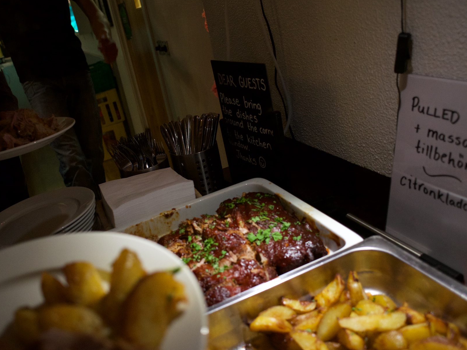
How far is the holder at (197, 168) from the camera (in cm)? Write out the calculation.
Edge pixels: (173, 168), (219, 156)
True size ≈ 12.3 cm
Size in pixels = sqrt((219 - 173)^2 + (168 - 156)^2) = 48 px
Focal length ≈ 450 px
Distance from the camera = focal length * true size / size in pixels = 450 * 12.3 / 48 = 115.3 cm
